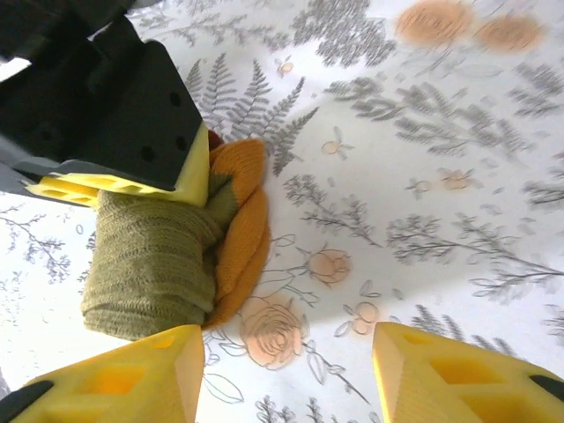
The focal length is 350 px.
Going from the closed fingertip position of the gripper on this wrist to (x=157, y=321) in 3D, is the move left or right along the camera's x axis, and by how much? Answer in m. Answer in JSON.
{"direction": "left", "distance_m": 0.046}

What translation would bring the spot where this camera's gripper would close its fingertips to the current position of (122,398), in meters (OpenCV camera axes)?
(-0.029, -0.003, -0.035)

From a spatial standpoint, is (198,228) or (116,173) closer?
(116,173)

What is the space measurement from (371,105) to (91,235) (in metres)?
0.182

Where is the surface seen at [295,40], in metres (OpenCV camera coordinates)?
(0.007, -0.116, 0.233)

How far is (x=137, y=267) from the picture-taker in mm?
125

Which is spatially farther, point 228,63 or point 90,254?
point 228,63

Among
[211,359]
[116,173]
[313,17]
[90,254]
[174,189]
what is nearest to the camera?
[116,173]

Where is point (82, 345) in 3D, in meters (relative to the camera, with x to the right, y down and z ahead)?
(-0.104, 0.069, 0.175)

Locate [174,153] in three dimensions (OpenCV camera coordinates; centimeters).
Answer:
(-4.2, -2.2, 13.0)

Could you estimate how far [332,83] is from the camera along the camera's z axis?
206 mm

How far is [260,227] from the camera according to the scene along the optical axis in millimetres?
165

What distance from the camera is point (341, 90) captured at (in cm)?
20.2

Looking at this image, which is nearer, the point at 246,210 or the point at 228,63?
the point at 246,210

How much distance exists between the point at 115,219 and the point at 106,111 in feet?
0.138

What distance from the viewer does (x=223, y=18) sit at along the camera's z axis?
0.883ft

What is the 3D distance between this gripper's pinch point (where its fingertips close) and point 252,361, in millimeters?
64

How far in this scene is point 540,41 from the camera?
0.178 meters

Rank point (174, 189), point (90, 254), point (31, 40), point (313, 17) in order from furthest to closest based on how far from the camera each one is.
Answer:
point (313, 17), point (90, 254), point (174, 189), point (31, 40)

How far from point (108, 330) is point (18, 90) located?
0.082 meters

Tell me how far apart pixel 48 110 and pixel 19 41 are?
0.083ft

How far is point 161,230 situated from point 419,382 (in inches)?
4.01

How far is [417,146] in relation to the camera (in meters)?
0.172

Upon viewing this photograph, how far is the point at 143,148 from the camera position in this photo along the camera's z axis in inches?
4.66

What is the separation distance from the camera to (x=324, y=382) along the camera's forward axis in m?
0.136

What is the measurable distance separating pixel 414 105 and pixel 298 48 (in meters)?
0.092

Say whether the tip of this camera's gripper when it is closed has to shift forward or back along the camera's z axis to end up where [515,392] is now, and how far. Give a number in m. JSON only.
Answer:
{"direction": "back", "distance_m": 0.035}
